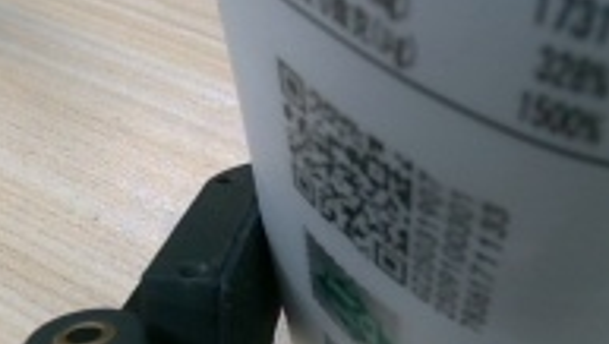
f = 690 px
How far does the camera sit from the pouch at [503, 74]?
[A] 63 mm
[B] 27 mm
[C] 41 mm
C
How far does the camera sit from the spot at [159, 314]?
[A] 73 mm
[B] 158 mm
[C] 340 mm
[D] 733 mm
A
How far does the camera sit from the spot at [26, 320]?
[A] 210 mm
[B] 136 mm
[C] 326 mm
B
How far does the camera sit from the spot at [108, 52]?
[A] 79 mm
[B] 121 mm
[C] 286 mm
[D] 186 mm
D
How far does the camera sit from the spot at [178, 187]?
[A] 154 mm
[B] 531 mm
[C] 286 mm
A
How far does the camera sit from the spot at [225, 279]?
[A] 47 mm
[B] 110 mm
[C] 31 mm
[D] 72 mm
D
